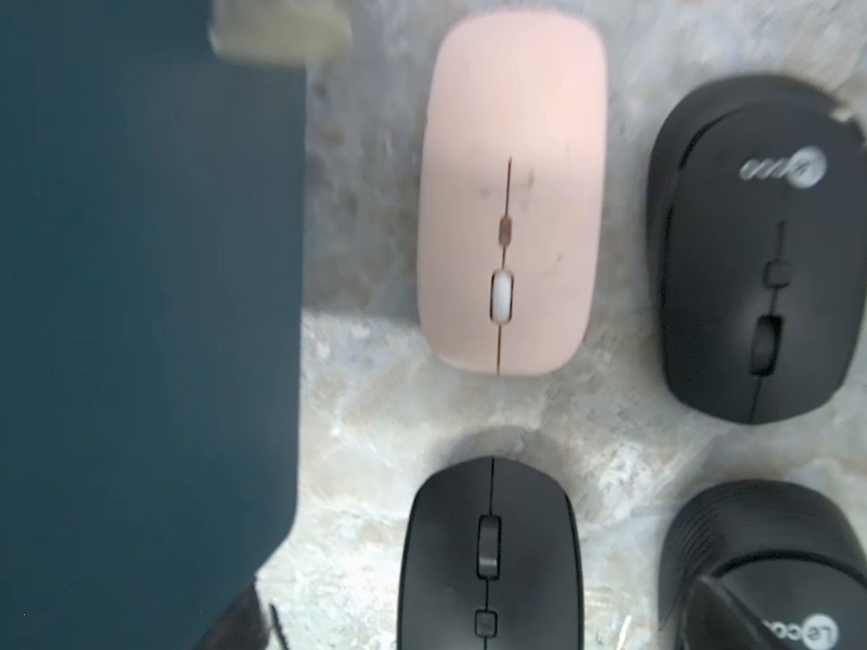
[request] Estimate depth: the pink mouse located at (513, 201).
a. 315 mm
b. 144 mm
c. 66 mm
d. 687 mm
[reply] b.
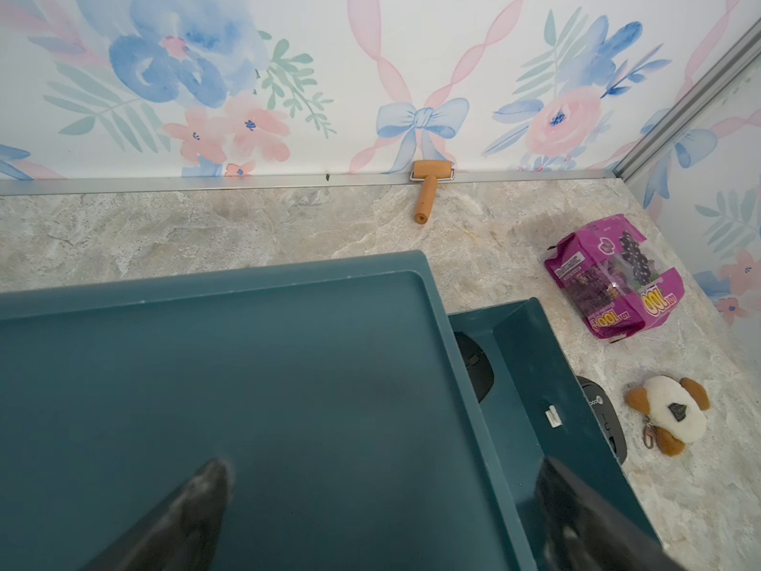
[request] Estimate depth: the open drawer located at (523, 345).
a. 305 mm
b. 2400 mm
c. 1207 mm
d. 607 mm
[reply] a.
